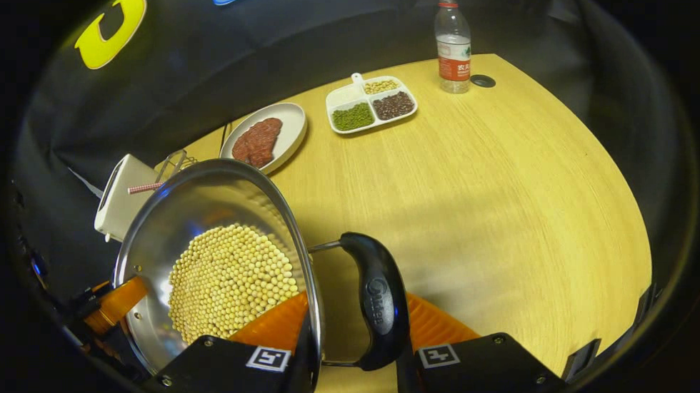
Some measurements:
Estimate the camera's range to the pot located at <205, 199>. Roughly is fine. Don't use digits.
twenty centimetres
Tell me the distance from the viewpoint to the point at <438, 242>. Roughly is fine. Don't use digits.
twenty-four centimetres
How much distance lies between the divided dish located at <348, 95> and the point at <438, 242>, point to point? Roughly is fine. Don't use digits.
thirty-six centimetres
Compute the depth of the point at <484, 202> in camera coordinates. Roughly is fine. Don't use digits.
twenty-five centimetres
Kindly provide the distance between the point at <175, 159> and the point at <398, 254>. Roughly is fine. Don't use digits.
forty-seven centimetres
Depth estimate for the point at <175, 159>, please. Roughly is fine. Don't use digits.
thirty-seven centimetres
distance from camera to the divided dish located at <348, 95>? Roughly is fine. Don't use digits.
forty-two centimetres
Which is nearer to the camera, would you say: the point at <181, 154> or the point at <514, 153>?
the point at <514, 153>
